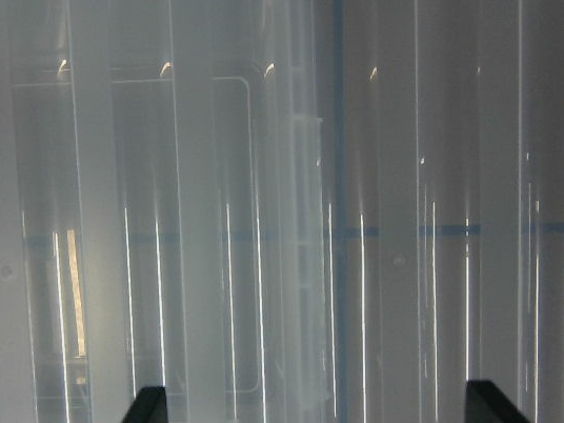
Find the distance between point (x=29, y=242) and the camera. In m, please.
0.475
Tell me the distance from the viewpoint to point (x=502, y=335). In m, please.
0.492
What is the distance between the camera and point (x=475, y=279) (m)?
0.488
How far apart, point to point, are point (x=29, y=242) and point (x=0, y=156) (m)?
0.088
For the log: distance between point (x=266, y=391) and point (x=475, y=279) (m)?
0.238
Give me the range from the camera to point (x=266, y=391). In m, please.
0.489
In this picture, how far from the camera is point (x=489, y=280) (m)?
0.488
